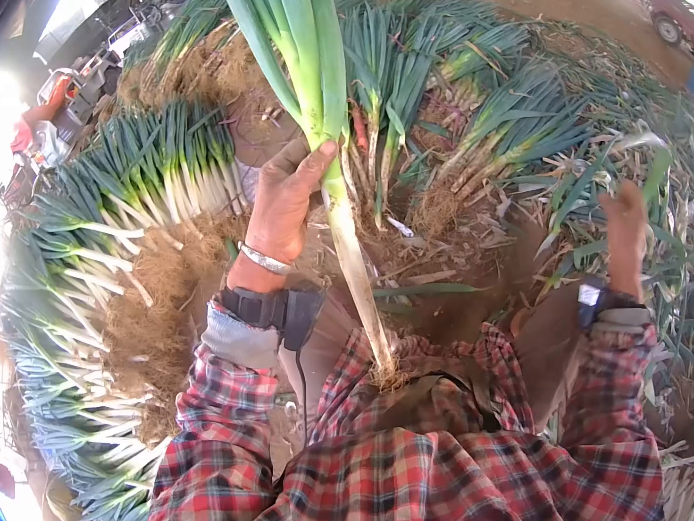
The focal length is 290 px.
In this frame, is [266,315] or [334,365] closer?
[266,315]

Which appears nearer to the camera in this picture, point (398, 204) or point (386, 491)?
point (386, 491)

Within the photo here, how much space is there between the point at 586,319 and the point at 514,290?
565mm

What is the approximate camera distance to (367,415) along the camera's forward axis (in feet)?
1.116

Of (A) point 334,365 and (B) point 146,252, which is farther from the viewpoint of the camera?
(B) point 146,252

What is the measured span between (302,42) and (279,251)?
19.6 centimetres

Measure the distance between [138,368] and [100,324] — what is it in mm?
198

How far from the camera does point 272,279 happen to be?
271 millimetres

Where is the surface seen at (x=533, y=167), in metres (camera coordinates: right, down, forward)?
(0.698, -0.355, 0.891)

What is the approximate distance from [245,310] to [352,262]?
128 millimetres

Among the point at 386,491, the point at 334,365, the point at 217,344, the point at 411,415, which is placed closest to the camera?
the point at 386,491

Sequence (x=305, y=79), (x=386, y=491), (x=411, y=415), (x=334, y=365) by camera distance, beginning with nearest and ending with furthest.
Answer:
(x=386, y=491) → (x=305, y=79) → (x=411, y=415) → (x=334, y=365)

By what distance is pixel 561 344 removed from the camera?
1.170ft

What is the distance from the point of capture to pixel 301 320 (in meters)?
0.275

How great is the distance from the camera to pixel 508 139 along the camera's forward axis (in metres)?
0.886

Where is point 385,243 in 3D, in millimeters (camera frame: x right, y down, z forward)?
(123, -54, 932)

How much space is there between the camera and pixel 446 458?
0.676 feet

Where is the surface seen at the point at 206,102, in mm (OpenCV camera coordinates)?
(-788, -872, 1304)

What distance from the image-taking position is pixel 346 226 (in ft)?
0.997

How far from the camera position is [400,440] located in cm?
20.7

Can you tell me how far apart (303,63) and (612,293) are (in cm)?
42.1

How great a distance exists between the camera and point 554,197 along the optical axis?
786 millimetres

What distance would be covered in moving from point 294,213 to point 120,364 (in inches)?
35.66
